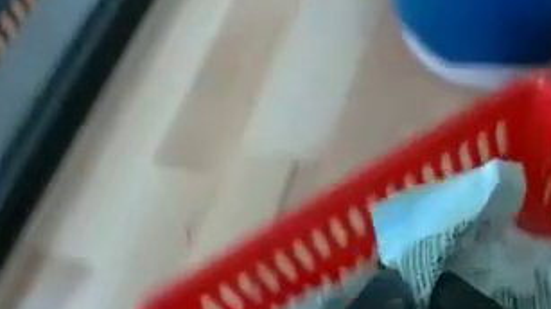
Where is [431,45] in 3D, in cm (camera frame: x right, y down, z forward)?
(6.4, -4.5, 23.6)

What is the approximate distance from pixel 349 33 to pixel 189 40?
91 mm

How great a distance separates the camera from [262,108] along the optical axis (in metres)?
0.29

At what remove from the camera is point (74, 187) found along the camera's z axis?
306mm

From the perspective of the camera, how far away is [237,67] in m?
0.31

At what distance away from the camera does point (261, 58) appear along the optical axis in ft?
1.00

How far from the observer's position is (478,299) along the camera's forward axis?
0.09 meters

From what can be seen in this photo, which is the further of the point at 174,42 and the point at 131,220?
the point at 174,42

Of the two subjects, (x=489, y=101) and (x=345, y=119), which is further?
(x=345, y=119)

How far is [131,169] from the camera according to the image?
0.977 feet

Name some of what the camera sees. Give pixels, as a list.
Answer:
- crinkled white paper sachet [435, 214]

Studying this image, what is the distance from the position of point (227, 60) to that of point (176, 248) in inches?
4.12

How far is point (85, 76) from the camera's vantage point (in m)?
0.33

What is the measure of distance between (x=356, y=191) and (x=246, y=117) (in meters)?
0.12

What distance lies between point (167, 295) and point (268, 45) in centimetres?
16.0

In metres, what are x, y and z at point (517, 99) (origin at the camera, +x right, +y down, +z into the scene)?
(0.077, -0.018, 0.177)

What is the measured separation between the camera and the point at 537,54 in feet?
0.70

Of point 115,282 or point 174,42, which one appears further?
point 174,42
